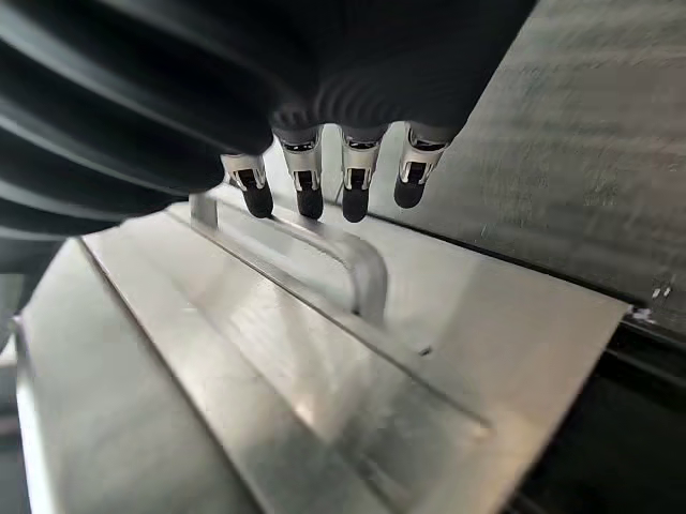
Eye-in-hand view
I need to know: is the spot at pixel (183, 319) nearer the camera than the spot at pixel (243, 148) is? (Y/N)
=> N.
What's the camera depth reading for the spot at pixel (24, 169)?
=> 7.0 cm.
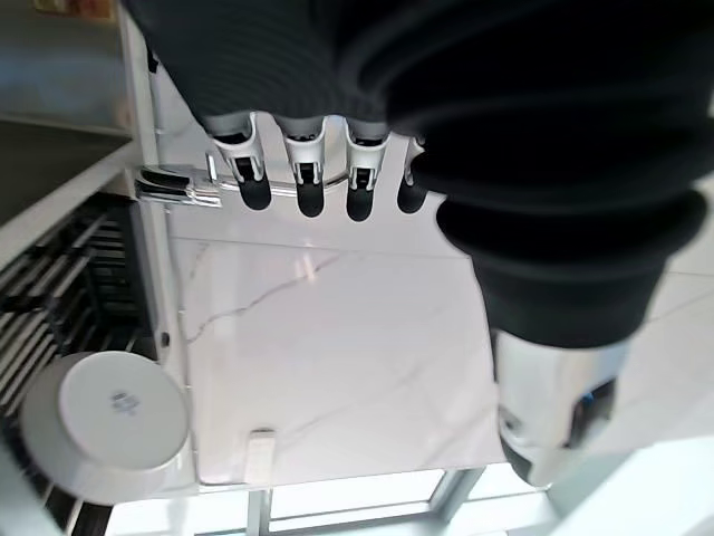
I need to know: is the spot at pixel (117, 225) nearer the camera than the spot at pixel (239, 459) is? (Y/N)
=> Y.
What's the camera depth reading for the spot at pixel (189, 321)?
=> 62.8 cm.
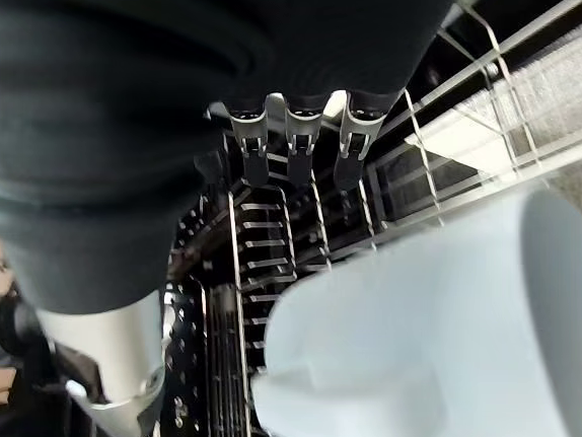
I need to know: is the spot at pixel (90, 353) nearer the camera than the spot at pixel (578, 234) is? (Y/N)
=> Y.
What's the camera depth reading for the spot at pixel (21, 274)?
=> 6.0 cm.
